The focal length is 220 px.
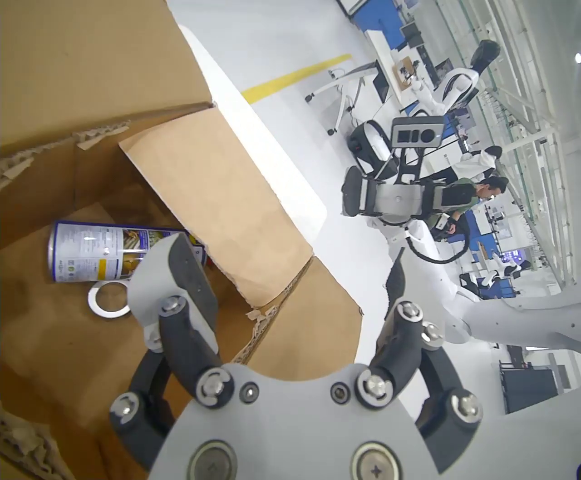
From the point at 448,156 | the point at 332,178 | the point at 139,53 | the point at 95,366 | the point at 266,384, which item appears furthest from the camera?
the point at 448,156

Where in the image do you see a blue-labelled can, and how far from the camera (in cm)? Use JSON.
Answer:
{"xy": [105, 256], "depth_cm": 21.8}

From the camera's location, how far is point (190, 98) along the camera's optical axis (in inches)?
8.99

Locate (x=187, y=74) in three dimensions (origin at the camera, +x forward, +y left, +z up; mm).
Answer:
(228, 119, 181)

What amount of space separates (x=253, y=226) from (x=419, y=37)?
4.77 metres

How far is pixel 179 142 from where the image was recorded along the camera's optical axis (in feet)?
0.73

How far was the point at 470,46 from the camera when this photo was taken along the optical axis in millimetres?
4216

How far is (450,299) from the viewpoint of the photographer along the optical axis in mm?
449

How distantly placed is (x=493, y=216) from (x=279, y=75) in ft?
18.57

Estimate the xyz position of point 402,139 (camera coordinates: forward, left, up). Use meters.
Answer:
(0.291, -0.145, 0.137)

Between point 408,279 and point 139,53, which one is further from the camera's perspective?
point 139,53

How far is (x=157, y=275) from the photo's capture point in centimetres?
8.4

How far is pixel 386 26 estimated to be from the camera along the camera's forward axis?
413.6 cm

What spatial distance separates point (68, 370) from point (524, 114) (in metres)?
7.52

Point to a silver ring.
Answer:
[106, 300]

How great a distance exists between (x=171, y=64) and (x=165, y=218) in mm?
196

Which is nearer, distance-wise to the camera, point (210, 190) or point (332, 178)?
point (210, 190)

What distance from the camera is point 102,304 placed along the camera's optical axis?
251 mm

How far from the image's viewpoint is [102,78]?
0.17m
